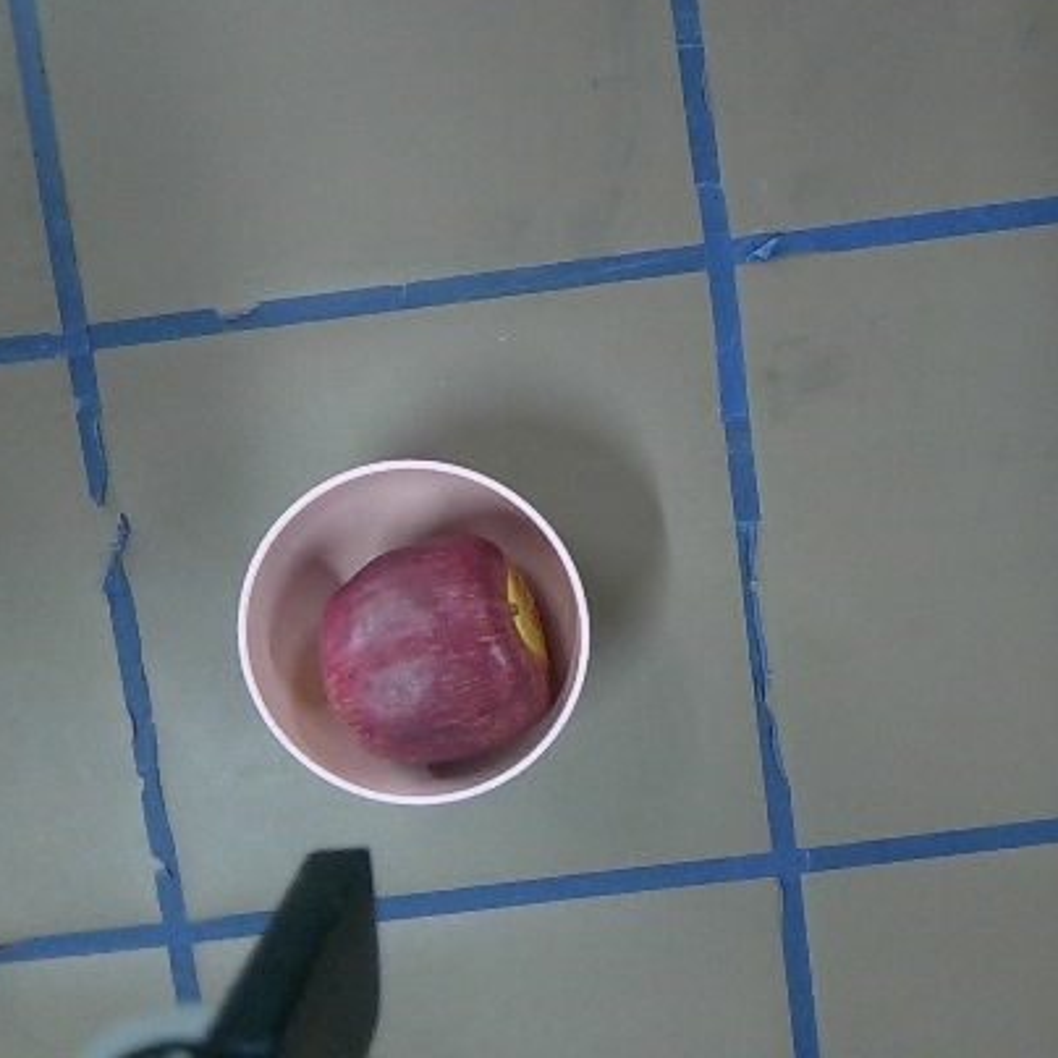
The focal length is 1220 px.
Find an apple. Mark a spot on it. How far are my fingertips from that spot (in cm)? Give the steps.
Where the fingertips would meet: at (737, 871), depth ≈ 16.0 cm
Apple: at (436, 653), depth ≈ 39.6 cm
Forward = object depth - fingertip depth = 39.6 - 16.0 = 23.6 cm
Right of the fingertips ≈ -8.0 cm
Down from the fingertips ≈ 1.4 cm
Distance = sqrt(forward^2 + right^2 + down^2) = sqrt(23.6^2 + (-8.0)^2 + 1.4^2) = 25.0 cm
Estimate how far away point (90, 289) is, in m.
0.456
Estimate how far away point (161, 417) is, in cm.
46.2
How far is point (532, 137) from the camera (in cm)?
44.8
